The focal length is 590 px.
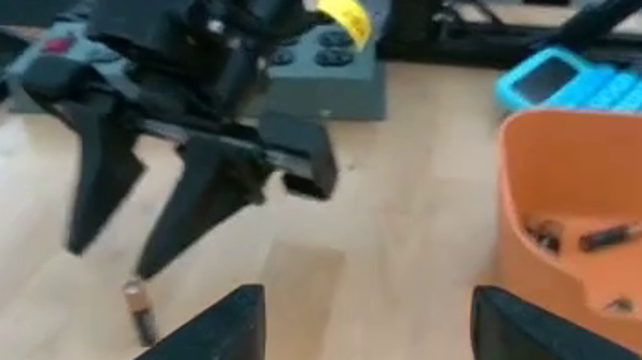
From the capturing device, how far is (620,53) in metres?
0.576

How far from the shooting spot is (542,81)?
1.703ft

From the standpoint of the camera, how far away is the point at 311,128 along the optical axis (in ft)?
0.944

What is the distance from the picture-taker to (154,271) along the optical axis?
29.5 cm

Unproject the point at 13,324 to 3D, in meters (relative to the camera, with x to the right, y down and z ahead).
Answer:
(-0.177, 0.083, 0.335)

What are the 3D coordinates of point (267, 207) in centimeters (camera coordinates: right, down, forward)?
(-3.7, 2.0, 41.9)

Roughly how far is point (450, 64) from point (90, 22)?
0.393 m

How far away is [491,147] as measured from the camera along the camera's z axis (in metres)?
0.476

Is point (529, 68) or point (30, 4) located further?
point (30, 4)

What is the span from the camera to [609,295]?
342 millimetres

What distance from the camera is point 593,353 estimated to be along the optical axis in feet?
0.256

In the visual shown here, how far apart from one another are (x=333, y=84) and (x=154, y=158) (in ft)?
0.518

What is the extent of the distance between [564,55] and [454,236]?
260mm

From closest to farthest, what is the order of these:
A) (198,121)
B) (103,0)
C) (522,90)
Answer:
(103,0), (198,121), (522,90)

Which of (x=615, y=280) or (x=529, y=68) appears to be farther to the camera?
(x=529, y=68)

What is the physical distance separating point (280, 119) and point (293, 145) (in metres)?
0.019

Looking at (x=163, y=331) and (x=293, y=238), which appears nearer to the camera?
(x=163, y=331)

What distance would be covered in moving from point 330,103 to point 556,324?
1.400 ft

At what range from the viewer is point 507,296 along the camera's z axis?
0.103m

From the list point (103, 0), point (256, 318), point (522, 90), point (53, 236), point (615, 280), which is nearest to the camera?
point (256, 318)

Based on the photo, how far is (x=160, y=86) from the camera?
0.315m

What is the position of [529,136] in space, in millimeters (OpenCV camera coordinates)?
(128, -27, 364)

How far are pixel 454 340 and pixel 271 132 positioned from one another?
0.151 meters
